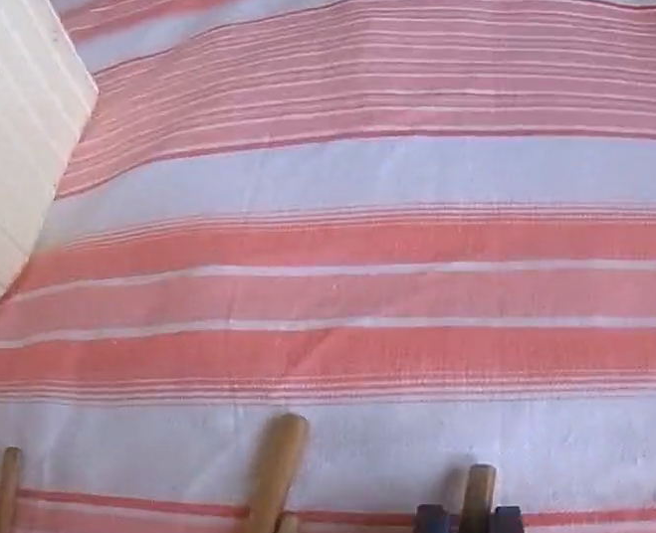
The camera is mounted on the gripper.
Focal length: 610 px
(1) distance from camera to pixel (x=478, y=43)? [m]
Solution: 0.202 meters from the camera.
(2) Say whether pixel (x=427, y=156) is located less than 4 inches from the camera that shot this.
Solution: No
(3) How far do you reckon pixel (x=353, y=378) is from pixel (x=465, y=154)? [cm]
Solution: ~7.4 centimeters
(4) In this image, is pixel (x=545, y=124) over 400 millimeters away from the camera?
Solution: No
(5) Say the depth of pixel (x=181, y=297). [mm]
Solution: The depth is 170 millimeters.
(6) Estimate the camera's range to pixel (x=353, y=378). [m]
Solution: I'd say 0.142 meters.
